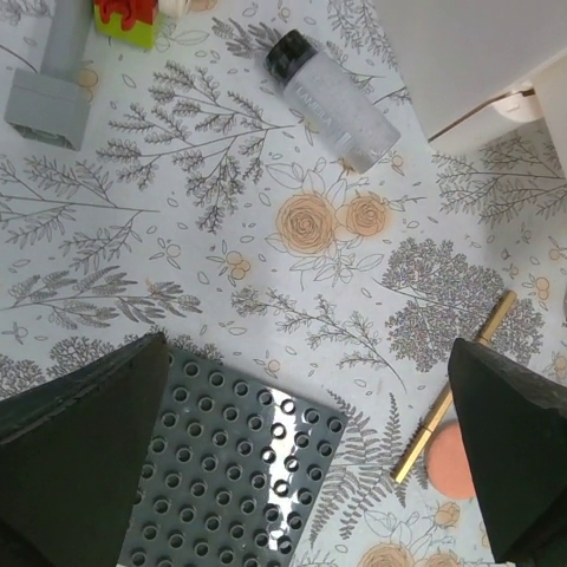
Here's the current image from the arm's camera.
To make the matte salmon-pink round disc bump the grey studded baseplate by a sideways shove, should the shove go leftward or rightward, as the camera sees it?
leftward
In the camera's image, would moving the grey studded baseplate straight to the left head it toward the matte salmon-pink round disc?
no
